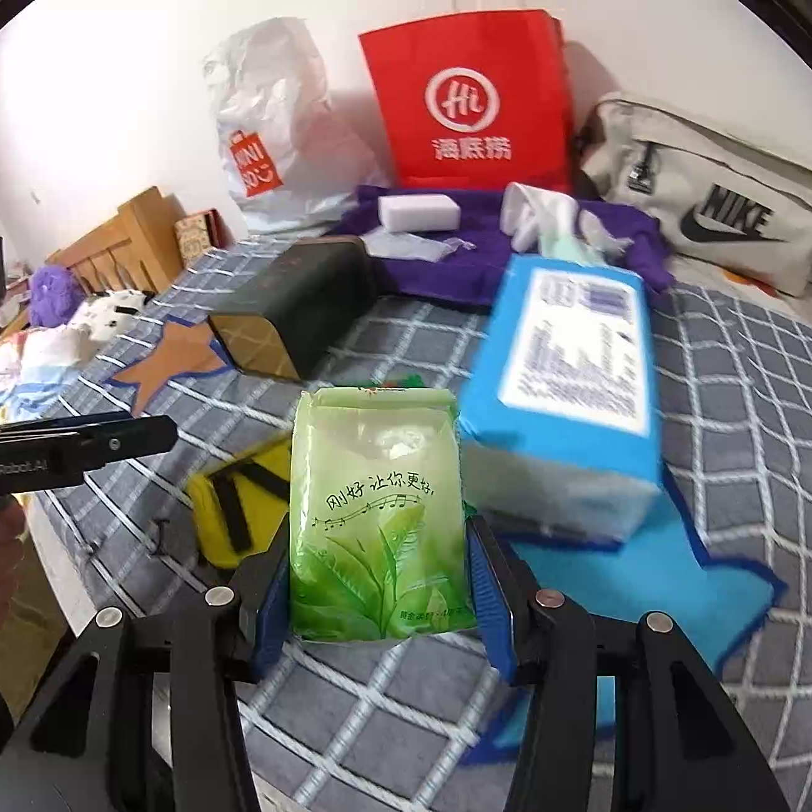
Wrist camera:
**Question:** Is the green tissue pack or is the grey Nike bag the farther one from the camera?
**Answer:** grey Nike bag

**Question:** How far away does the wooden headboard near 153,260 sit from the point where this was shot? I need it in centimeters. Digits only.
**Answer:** 82.6

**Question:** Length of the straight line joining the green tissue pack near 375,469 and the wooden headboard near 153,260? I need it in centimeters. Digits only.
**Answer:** 105.4

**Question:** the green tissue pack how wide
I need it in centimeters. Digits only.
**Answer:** 4.7

